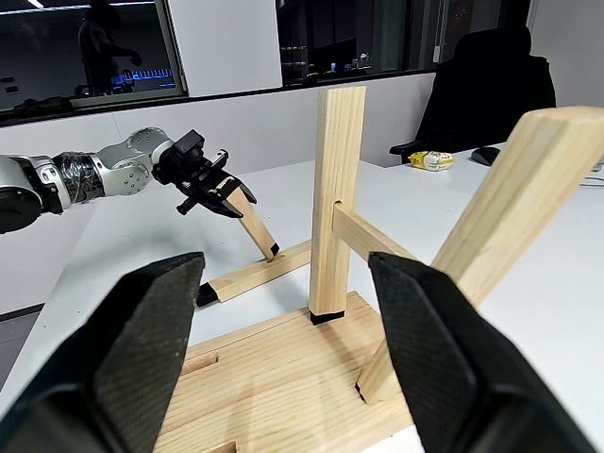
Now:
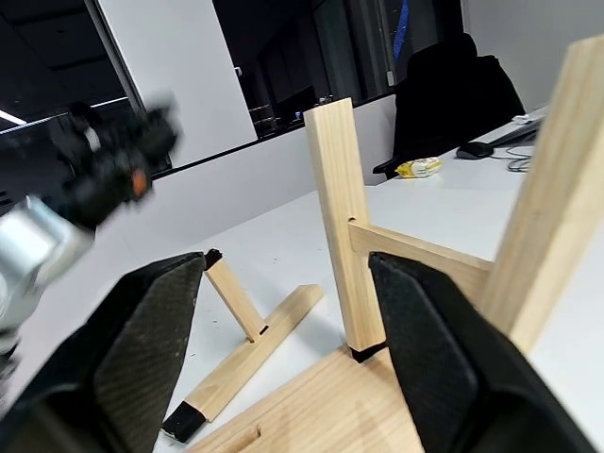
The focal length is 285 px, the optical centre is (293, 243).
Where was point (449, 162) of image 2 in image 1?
[462, 162]
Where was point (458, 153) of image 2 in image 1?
[473, 154]
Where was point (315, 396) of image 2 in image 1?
[269, 342]
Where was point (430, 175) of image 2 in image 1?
[440, 170]
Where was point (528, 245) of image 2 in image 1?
[452, 264]
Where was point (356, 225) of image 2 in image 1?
[340, 208]
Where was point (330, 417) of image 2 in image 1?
[277, 360]
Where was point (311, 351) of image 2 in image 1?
[278, 306]
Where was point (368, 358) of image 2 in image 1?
[322, 322]
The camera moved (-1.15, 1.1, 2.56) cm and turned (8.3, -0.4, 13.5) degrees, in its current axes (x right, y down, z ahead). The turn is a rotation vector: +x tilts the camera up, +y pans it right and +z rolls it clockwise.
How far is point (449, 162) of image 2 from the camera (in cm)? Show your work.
Same point in image 1: (462, 162)
Lens distortion: small
Without the rotation = (462, 162) rotated by (-8.3, 0.4, -13.5) degrees = (440, 169)
Disparity in x = 440 - 449 = -9 px, too small to triangulate
Estimated depth: about 79.7 cm
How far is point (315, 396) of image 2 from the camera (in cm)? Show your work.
Same point in image 1: (269, 342)
Lens distortion: small
Without the rotation = (269, 342) rotated by (-8.3, 0.4, -13.5) degrees = (300, 394)
Disparity in x = 300 - 315 = -15 px
Pixels from centre = 300 - 293 = 7 px
Depth = (focal length * move right - pixels from centre * move ahead) / disparity = (285 * (-1.15) - 7 * 2.56) / (-15) = (-327.75 - 17.92) / (-15) = -345.67 / (-15) = 23.0 cm
